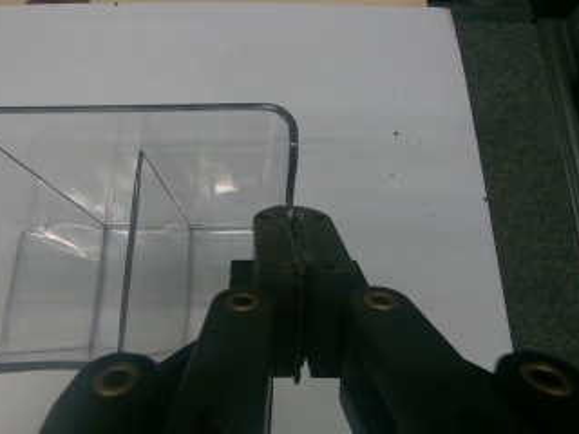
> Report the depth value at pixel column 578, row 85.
97.3 cm
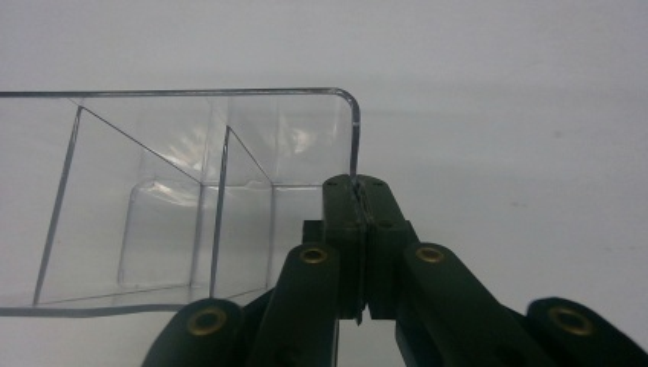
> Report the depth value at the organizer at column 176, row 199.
18.6 cm
